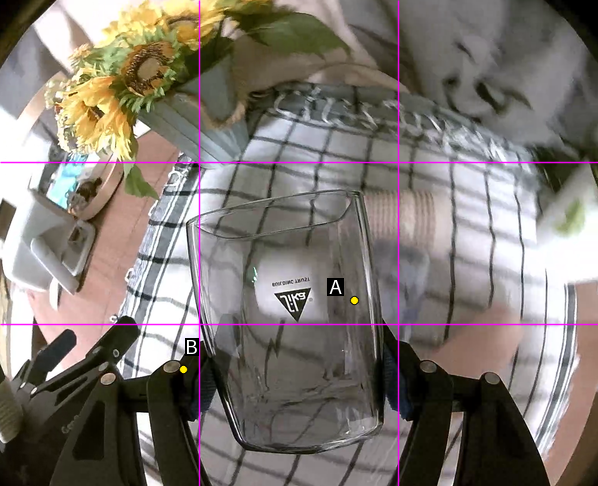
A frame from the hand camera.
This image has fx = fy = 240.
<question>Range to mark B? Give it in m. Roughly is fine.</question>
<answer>Roughly 0.07 metres</answer>
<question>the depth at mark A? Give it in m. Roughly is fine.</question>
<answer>Roughly 0.09 metres</answer>
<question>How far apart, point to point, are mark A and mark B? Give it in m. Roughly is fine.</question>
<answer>Roughly 0.07 metres</answer>
